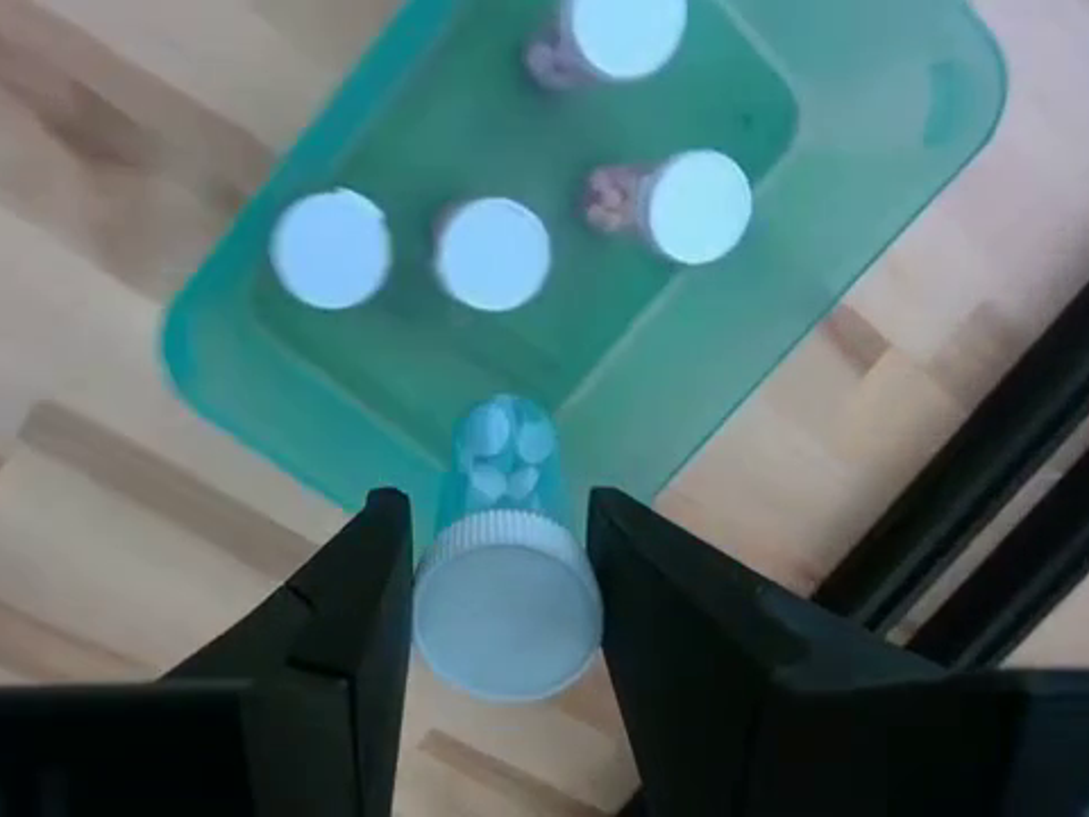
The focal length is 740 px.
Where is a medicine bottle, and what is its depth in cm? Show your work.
Location: (504, 557)
Endpoints: (429, 546), (579, 546)
Span in pixels = 579 - 429 = 150 px
Real span ≈ 2.0 cm
Depth = focal length · real span / span in pixels = 740 · 2.0 / 150 = 9.9 cm
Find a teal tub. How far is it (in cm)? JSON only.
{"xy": [906, 103], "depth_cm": 19.1}
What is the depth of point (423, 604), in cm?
9.9
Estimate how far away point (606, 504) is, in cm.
9.8
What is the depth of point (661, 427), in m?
0.220
